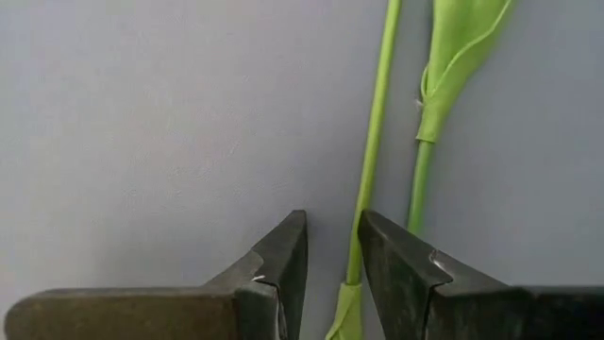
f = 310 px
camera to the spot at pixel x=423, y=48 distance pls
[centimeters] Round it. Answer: 10
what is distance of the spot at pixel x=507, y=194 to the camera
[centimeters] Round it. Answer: 11
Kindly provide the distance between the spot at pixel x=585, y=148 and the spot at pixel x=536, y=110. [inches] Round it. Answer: 1
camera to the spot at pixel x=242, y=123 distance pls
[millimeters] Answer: 99
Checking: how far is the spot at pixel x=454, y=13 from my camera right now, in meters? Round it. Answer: 0.10
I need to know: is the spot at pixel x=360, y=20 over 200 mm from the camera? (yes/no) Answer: no
